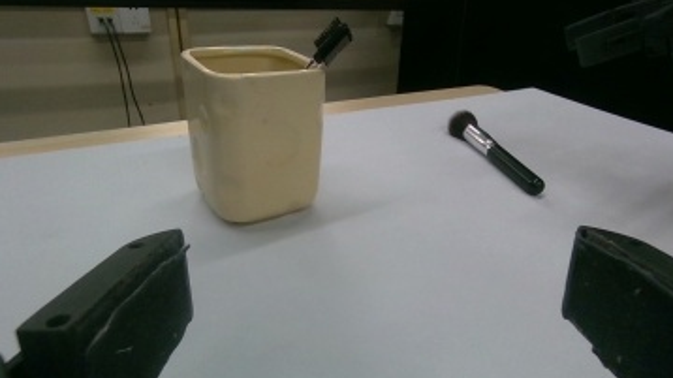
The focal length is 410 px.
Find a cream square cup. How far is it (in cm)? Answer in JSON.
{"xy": [254, 94], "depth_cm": 24.4}
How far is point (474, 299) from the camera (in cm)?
25.0
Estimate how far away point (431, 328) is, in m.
0.228
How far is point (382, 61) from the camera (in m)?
1.873
